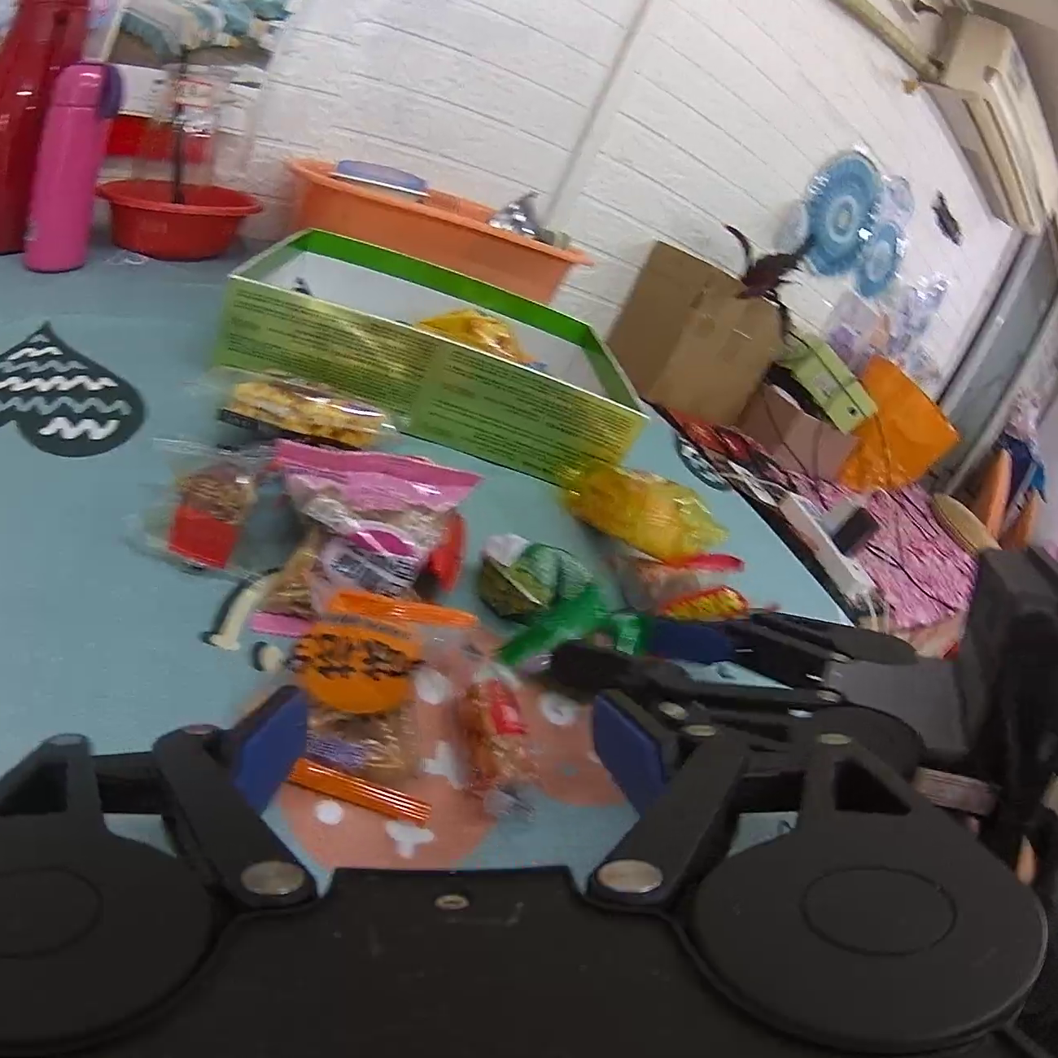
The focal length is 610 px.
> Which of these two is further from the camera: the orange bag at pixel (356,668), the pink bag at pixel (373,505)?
the pink bag
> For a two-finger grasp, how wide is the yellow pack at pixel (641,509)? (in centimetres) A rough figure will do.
4 centimetres
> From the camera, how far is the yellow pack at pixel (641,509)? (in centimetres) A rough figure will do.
31 centimetres
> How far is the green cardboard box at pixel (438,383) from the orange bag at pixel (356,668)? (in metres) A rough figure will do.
0.23 metres
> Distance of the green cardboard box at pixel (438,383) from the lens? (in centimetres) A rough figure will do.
35 centimetres
